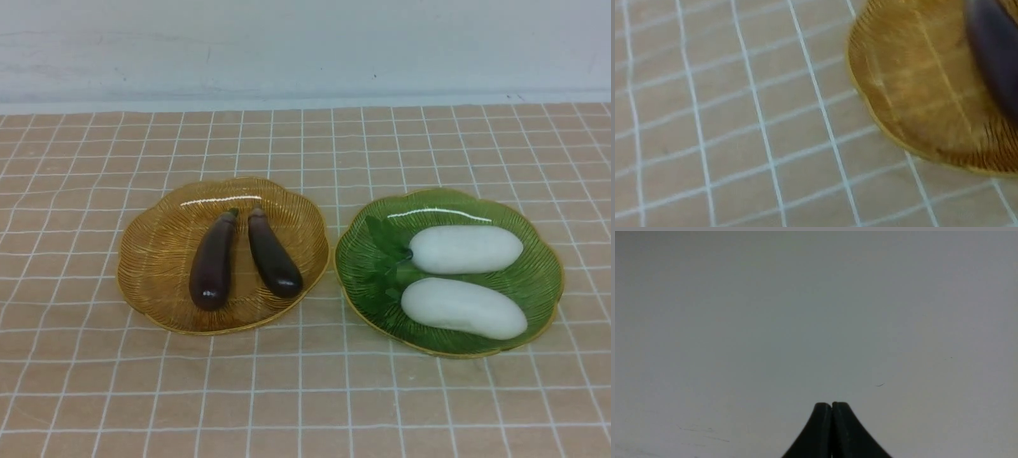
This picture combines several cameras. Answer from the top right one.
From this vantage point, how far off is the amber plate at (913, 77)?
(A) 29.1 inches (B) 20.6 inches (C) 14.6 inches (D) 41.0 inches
B
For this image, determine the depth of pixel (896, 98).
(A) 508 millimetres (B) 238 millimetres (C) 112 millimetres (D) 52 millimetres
A
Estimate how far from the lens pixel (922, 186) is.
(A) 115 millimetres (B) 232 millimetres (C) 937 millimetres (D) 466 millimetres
D
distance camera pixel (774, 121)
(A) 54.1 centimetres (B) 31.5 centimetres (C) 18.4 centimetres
A
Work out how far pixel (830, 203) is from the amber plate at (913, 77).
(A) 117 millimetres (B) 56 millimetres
A
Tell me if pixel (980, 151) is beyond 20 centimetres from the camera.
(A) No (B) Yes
B
